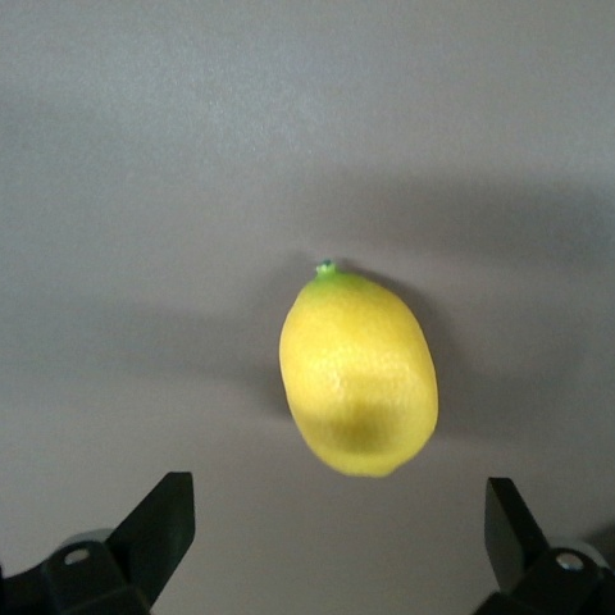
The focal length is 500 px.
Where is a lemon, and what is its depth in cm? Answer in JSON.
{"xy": [358, 370], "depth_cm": 18.0}
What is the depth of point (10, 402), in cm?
24.8
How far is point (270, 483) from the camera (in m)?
0.259
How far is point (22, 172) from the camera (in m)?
0.216
